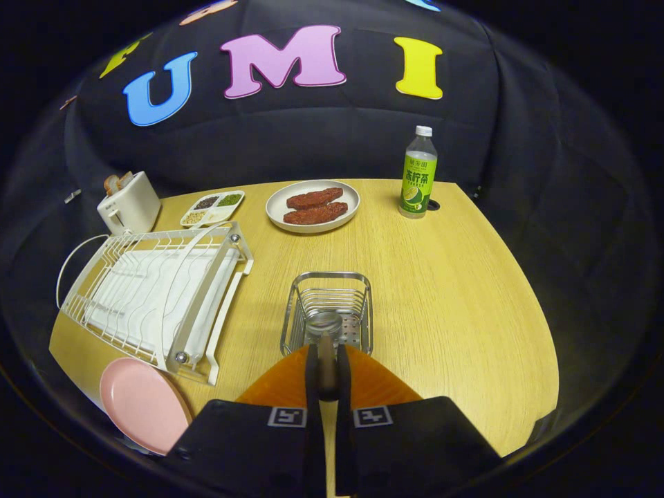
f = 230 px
1. distance from camera to the point at (x=377, y=343)? (Unit: cm) Digits only.
25.4
2. Tell me the distance from the viewpoint to the white round plate. (Unit: cm) Digits only.
48.1
3. Find the bottle and give the pixel.
(x=418, y=173)
4. How far is the point at (x=234, y=144) from me, looking through this camera? (Unit: cm) Digits only.
58.4
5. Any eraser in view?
No.
6. Please determine whether the point at (x=429, y=245) is closer to the camera than the pale wood-grain table @ (x=456, y=290).
No.
